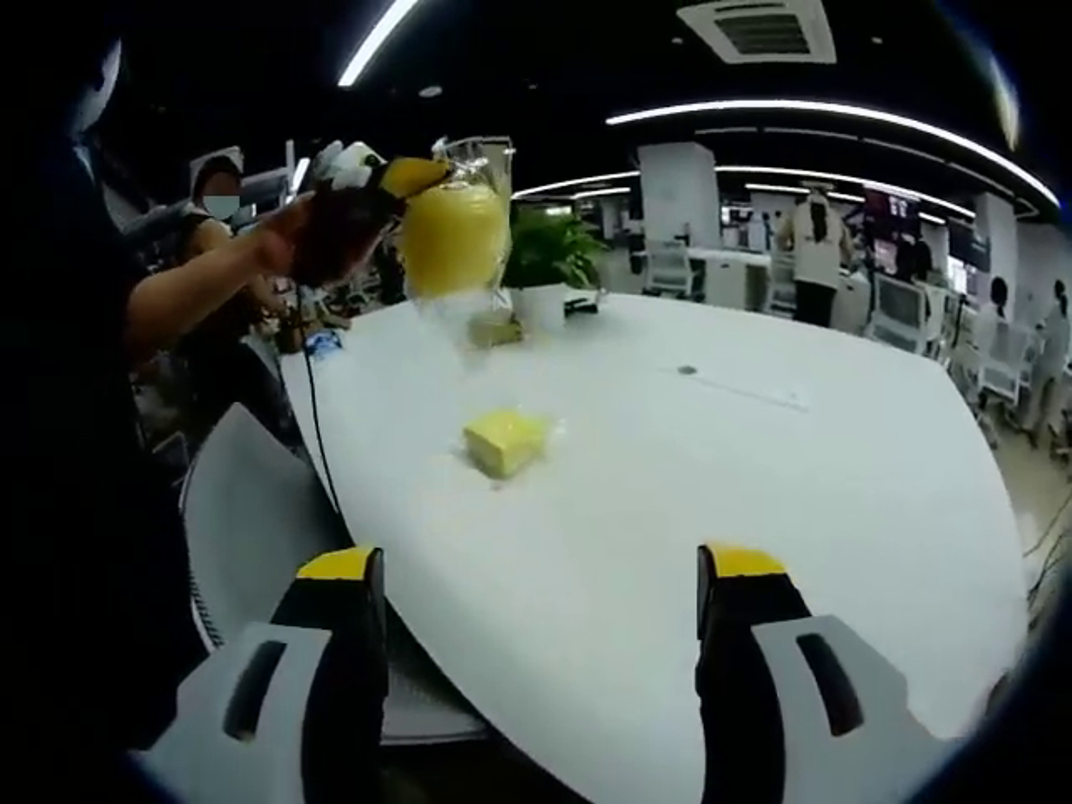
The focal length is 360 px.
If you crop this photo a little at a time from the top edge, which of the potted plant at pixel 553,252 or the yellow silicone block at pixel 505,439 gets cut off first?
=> the potted plant
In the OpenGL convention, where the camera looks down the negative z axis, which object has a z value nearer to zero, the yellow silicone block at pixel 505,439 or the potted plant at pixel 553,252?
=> the yellow silicone block
